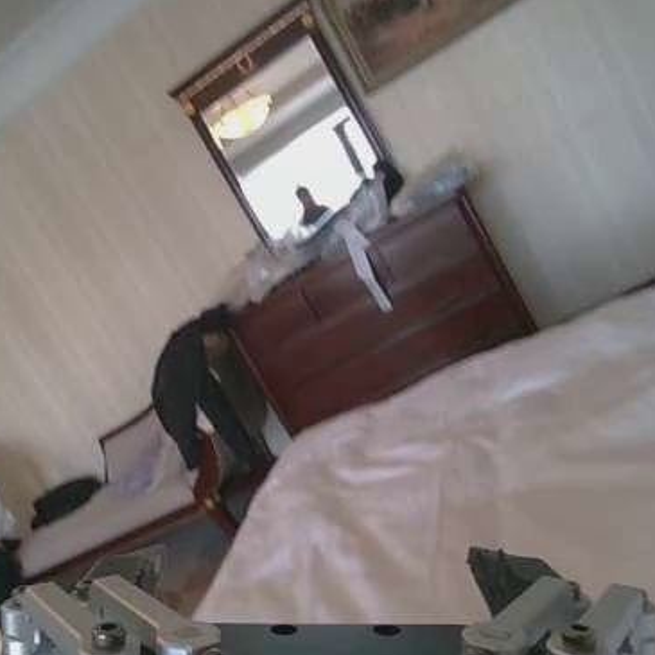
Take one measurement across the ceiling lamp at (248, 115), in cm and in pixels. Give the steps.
True size ≈ 29.6 cm
Endpoints: (217, 137), (271, 101)
Size in the image = sqrt((271 - 217)^2 + (137 - 101)^2) = 65 px
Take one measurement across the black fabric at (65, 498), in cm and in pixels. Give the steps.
True size ≈ 40.5 cm
Endpoints: (35, 514), (99, 482)
Size in the image = sqrt((99 - 35)^2 + (514 - 482)^2) = 72 px
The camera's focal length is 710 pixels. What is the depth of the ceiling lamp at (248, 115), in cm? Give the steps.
Distance = focal length * true size / size in the image = 710 * 29.6 / 65 = 323.3 cm
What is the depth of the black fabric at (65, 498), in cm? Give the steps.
Distance = focal length * true size / size in the image = 710 * 40.5 / 72 = 399.4 cm
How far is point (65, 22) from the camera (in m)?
3.31
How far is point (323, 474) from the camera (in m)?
1.32
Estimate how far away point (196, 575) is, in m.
3.08
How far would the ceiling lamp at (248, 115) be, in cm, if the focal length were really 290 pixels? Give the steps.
Distance = focal length * true size / size in the image = 290 * 29.6 / 65 = 132.1 cm
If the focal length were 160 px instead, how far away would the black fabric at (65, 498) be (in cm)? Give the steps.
Distance = focal length * true size / size in the image = 160 * 40.5 / 72 = 90.0 cm
